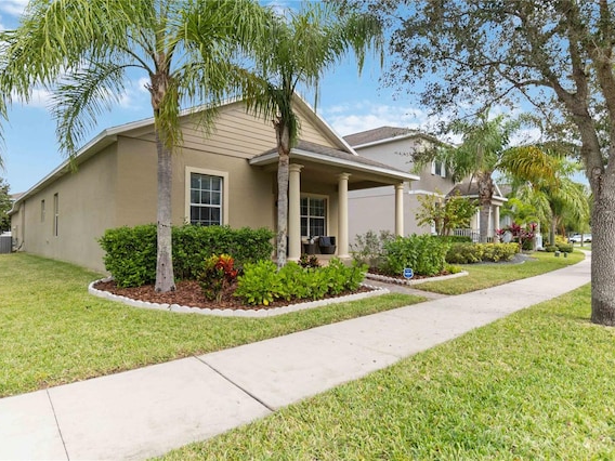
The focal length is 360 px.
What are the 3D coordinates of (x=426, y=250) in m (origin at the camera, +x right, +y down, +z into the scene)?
(3.46, 0.58, 10.42)

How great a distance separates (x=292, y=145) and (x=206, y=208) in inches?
160

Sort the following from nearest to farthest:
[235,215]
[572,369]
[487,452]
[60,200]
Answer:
[487,452] → [572,369] → [235,215] → [60,200]

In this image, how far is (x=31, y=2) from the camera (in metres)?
5.20

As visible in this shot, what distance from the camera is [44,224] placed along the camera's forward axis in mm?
17403

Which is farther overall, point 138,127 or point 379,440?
point 138,127

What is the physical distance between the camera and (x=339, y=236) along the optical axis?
1201cm

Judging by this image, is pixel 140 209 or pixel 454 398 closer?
pixel 454 398

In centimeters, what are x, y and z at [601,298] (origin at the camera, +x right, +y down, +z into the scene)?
(455, 105, 554)

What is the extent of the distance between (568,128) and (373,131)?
1690cm

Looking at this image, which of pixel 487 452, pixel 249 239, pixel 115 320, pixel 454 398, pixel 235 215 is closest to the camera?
pixel 487 452

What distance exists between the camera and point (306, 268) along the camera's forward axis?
8.20 m

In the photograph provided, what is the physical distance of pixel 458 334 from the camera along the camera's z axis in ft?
16.7

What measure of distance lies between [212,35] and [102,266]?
7.56 meters

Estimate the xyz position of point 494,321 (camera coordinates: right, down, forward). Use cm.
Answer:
(304, 149, 583)

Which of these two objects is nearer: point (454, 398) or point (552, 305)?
point (454, 398)

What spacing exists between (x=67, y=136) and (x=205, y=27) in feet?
15.1

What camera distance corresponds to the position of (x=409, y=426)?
2689mm

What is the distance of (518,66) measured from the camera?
6262mm

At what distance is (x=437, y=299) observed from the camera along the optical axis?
783cm

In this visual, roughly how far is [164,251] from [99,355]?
3.27m

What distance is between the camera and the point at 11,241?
73.8 ft

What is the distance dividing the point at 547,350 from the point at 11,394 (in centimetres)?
574
